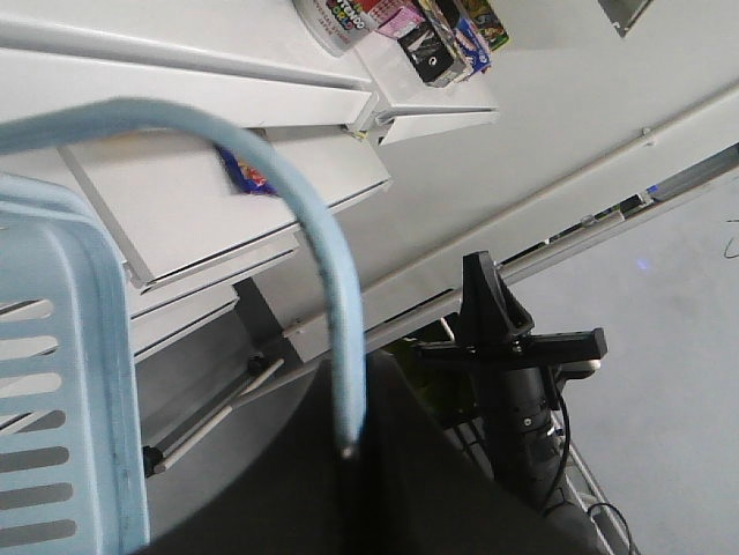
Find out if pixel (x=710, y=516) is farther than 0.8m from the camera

Yes.

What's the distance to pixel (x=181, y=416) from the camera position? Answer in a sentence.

Relative to the camera, pixel (x=181, y=416) sits at a depth of 1.365m.

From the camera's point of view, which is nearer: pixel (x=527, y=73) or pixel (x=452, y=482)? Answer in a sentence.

Between pixel (x=452, y=482) and pixel (x=527, y=73), the nearer to the camera turns out to be pixel (x=452, y=482).

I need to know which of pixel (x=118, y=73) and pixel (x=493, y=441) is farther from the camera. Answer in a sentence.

In this photo, of pixel (x=118, y=73) and pixel (x=493, y=441), the more distant one is pixel (x=493, y=441).

